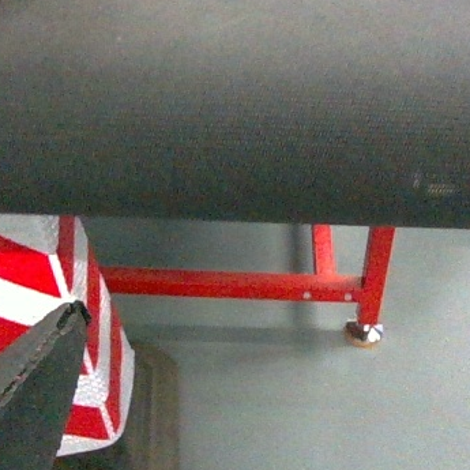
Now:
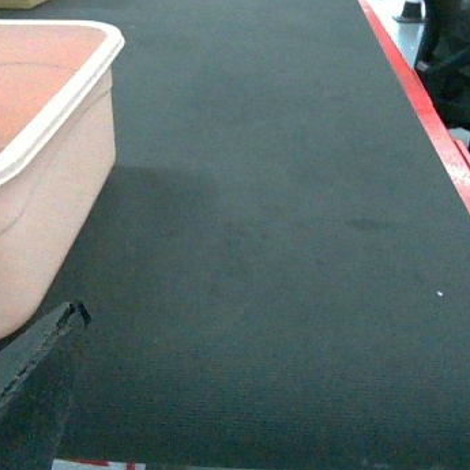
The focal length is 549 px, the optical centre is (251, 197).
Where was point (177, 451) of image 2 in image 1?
[145, 151]
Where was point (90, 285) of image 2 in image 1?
[37, 3]
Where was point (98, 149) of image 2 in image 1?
out of view
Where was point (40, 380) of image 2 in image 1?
on the gripper
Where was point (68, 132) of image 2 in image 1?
out of view
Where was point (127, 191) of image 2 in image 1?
out of view
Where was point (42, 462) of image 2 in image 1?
on the gripper
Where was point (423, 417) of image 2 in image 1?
out of view
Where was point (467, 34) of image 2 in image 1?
out of view
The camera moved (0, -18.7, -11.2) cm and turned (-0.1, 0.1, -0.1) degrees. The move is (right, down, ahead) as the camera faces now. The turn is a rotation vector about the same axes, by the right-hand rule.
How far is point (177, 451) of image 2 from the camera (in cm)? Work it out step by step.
In image 1: (145, 151)
Lens distortion: small
Without the rotation = (145, 151) rotated by (0.1, -0.1, 0.1) degrees = (144, 150)
Parallax in y = 150 − 451 = -301 px
Pixels from centre = 150 − 197 = -47 px
Depth = (focal length × move down − pixels from centre × move ahead) ÷ parallax = (549 × (-18.7) − (-47) × (-11.2)) ÷ (-301) = (-10266.3 − 526.4) ÷ (-301) = -10792.7 ÷ (-301) = 35.9 cm
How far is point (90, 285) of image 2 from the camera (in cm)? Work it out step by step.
In image 1: (37, 3)
Lens distortion: small
Without the rotation = (37, 3) rotated by (0.1, -0.1, 0.1) degrees = (36, 1)
Parallax in y = 1 − 285 = -284 px
Pixels from centre = 1 − 197 = -196 px
Depth = (focal length × move down − pixels from centre × move ahead) ÷ parallax = (549 × (-18.7) − (-196) × (-11.2)) ÷ (-284) = (-10266.3 − 2195.2) ÷ (-284) = -12461.5 ÷ (-284) = 43.9 cm
